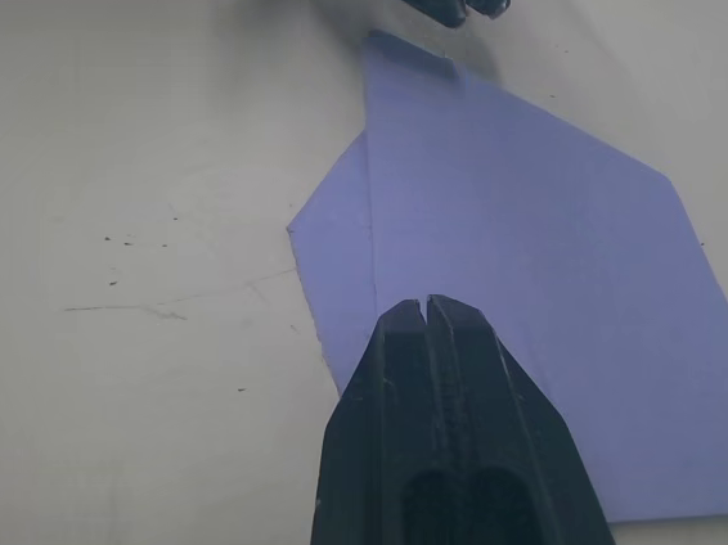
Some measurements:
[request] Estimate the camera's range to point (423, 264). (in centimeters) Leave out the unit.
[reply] 12
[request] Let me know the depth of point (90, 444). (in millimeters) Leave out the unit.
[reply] 94
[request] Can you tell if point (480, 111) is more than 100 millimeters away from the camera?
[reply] Yep.
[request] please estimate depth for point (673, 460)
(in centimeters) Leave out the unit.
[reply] 10
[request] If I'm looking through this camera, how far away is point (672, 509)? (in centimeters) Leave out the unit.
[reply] 10
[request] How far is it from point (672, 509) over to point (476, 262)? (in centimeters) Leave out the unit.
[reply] 6
